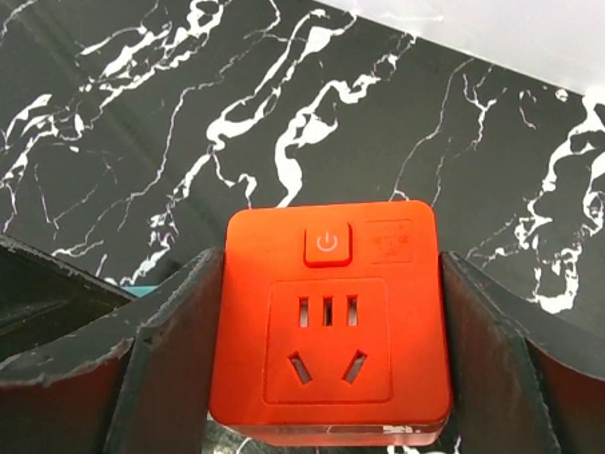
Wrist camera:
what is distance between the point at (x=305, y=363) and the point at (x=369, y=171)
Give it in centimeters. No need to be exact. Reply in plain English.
Straight-line distance, the point at (x=305, y=363) to the point at (x=369, y=171): 15 cm.

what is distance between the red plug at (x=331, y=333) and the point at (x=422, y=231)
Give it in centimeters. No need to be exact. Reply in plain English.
Straight-line distance, the red plug at (x=331, y=333) to the point at (x=422, y=231): 4 cm.

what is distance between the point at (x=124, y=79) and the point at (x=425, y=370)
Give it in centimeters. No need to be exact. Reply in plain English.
Straight-line distance, the point at (x=124, y=79) to the point at (x=425, y=370): 26 cm.

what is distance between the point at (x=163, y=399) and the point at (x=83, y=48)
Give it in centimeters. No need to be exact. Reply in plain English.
Straight-line distance, the point at (x=163, y=399) to the point at (x=83, y=48): 29 cm.

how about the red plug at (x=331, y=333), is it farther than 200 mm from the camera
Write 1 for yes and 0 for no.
0

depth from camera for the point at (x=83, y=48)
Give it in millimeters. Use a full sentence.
The point at (x=83, y=48) is at a depth of 323 mm.

